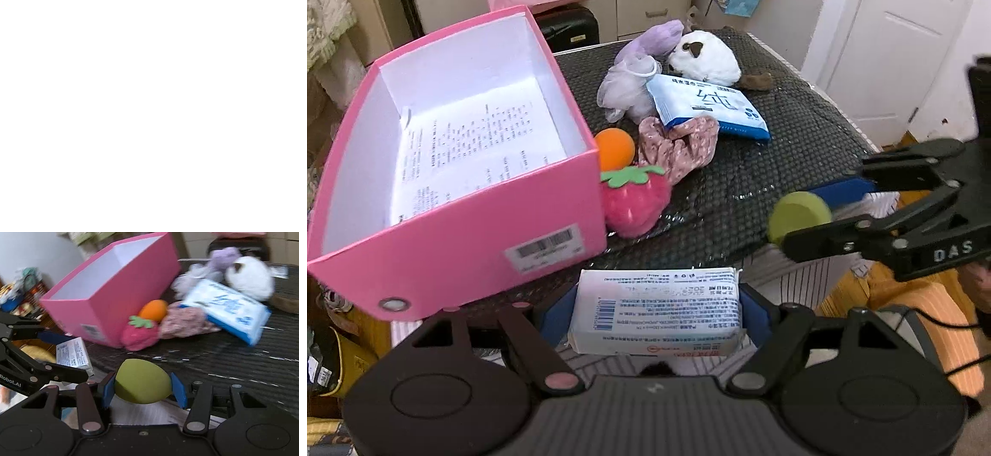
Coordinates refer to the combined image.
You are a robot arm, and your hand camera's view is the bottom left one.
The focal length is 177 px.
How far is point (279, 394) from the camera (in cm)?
14.6
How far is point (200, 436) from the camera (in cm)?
5.1
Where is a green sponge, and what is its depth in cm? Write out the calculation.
Pixel: (142, 382)
Edges: (141, 404), (146, 360)
Size in the image = √((146 - 141)² + (404 - 360)²) = 44 px
True size ≈ 3.5 cm
Depth = focal length · true size / size in the image = 177 · 3.5 / 44 = 14.1 cm
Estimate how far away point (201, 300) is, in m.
0.244
